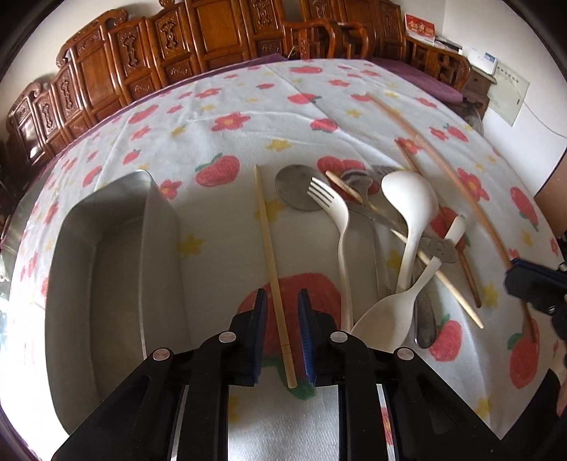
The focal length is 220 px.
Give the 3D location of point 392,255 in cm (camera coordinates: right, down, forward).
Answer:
(8.3, 1.1, 15.2)

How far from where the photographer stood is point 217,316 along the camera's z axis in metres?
0.138

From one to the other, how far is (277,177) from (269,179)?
0.016 metres

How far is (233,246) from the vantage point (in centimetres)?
16.5

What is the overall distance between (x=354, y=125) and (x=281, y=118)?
3.74 inches

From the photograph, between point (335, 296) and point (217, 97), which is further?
point (217, 97)

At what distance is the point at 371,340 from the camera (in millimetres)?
113

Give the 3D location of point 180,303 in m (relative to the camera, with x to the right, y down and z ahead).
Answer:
(-0.072, 0.043, 0.136)

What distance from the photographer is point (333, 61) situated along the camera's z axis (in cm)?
43.4

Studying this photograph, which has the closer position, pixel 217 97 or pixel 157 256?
pixel 157 256

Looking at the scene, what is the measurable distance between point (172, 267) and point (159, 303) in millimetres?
40

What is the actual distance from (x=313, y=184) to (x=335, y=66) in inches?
18.42

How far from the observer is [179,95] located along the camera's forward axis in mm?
367

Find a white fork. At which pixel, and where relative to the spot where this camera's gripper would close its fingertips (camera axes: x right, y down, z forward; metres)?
(340, 227), offset (0.044, -0.045, 0.031)

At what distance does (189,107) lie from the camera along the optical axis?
0.314 meters

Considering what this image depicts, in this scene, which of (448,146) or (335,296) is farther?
(448,146)

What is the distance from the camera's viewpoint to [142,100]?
0.730 meters

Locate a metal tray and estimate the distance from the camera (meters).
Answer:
[106,266], 0.161 meters

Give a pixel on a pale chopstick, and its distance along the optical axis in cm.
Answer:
[273,270], 15.3 cm

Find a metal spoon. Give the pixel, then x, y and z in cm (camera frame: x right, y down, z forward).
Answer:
(294, 188), at (1.0, -4.4, 18.0)

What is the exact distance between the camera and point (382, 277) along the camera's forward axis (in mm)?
144
